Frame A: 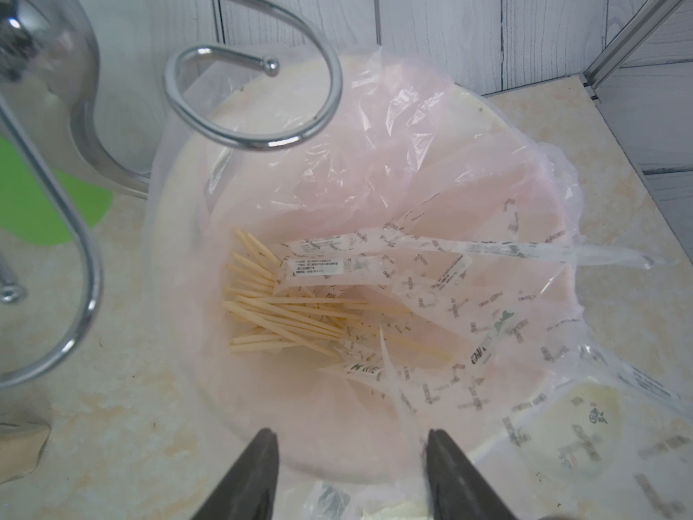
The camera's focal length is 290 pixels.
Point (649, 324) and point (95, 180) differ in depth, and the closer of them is point (95, 180).
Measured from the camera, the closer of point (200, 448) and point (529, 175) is point (529, 175).
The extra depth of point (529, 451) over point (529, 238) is 7.2 inches.
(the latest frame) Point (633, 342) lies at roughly 16.0 inches from the camera.
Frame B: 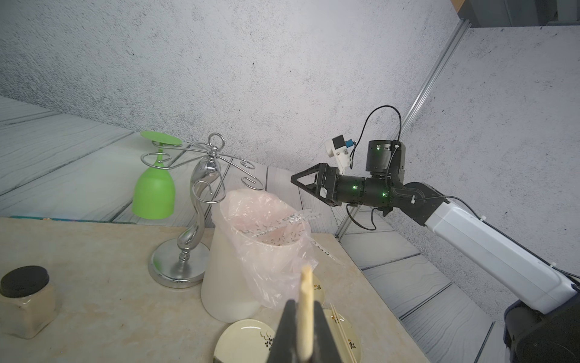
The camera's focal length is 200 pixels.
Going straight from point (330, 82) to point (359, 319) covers 27.6 inches.
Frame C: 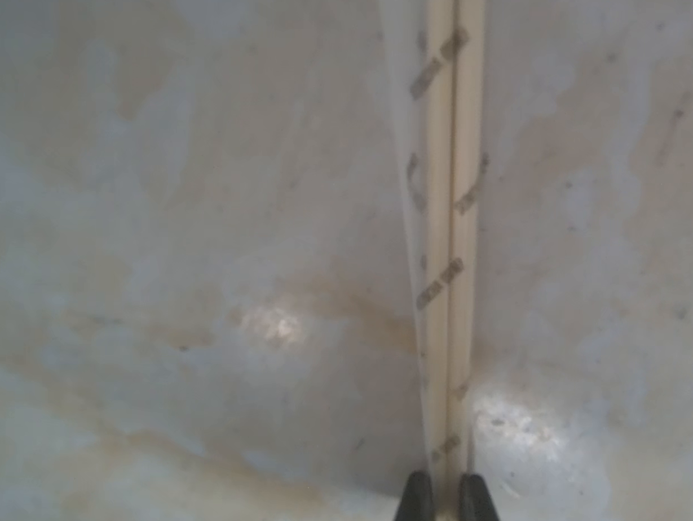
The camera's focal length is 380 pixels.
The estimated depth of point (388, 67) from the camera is 2.7 inches.
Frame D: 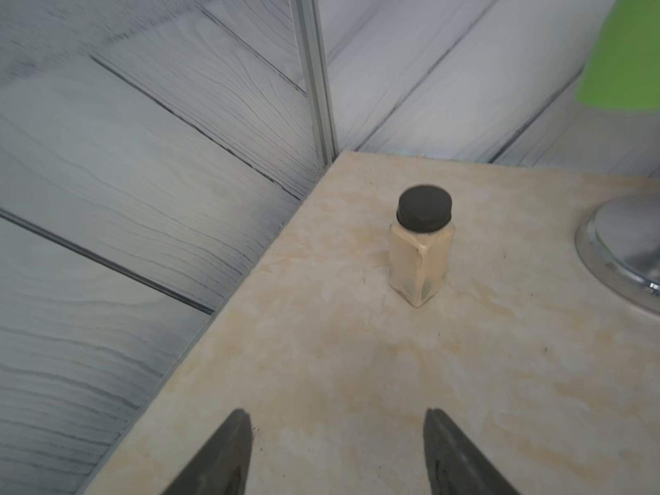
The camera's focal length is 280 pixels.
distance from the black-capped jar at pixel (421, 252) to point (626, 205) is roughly 10.9 inches
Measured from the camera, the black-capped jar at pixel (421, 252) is 8.3 inches away.
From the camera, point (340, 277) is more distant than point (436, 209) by 3.9 inches.
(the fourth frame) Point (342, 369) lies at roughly 9.5 inches from the camera.
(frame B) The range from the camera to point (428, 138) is 30.3 inches.
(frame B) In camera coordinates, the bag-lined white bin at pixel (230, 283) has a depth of 15.7 inches.
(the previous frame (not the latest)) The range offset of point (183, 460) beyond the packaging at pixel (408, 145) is 0.9 inches.
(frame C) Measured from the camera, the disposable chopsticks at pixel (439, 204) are 2.8 inches away.
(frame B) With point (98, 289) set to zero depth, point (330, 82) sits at 8.6 inches.
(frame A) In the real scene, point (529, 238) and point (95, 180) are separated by 9.5 inches, point to point.
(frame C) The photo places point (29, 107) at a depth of 3.1 inches.
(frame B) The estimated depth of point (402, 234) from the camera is 31.9 inches.
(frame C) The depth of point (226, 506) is 3.8 inches.
